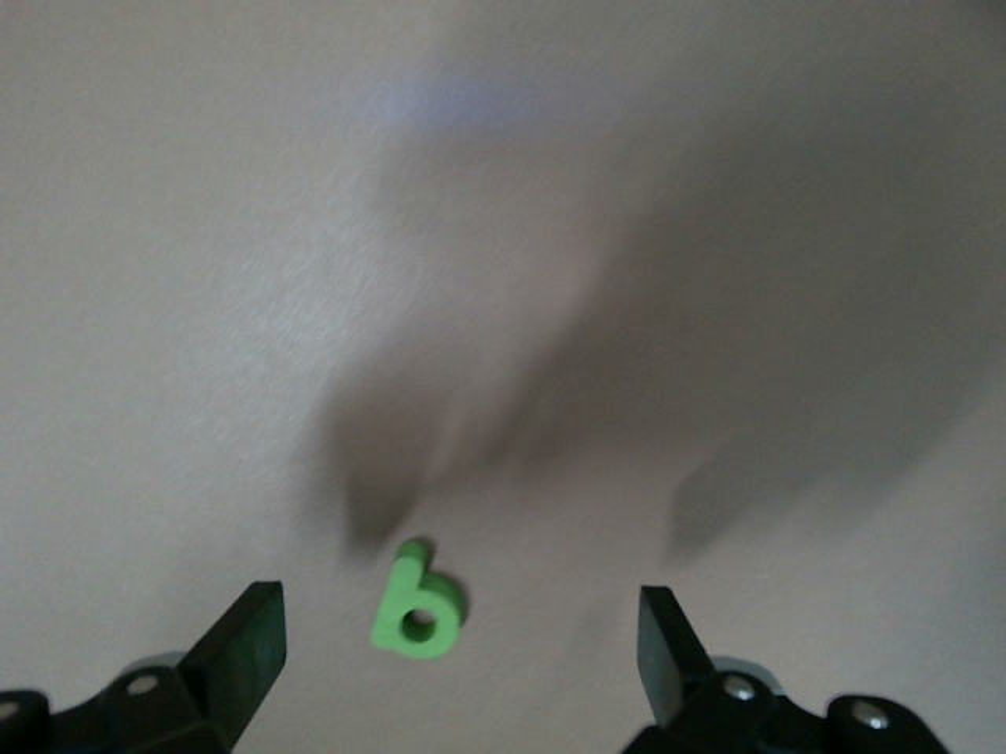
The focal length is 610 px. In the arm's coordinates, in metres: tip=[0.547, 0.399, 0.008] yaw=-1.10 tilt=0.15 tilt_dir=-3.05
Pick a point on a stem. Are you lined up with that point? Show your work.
Stem: pixel (417, 607)
Spot straight below the gripper: (472, 569)
Error right in the image: about -0.016 m
Error up in the image: about -0.007 m
Image right, in the arm's axes = (cos(yaw), sin(yaw)) = (cos(-1.10), sin(-1.10)) = (0.454, -0.891)
Image up, in the arm's axes = (-sin(yaw), cos(yaw)) = (0.891, 0.454)
Move = error right * image right + error up * image up = -0.016 * (0.454, -0.891) + (-0.007) * (0.891, 0.454) = (-0.014, 0.011) m
Goal = tip + move = (0.547, 0.399) + (-0.014, 0.011) = (0.533, 0.410) m
Distance to move = sqrt((-0.014)^2 + 0.011^2) = 0.018 m
Lined up (within 0.02 m)? 0.018 < 0.02, so yes
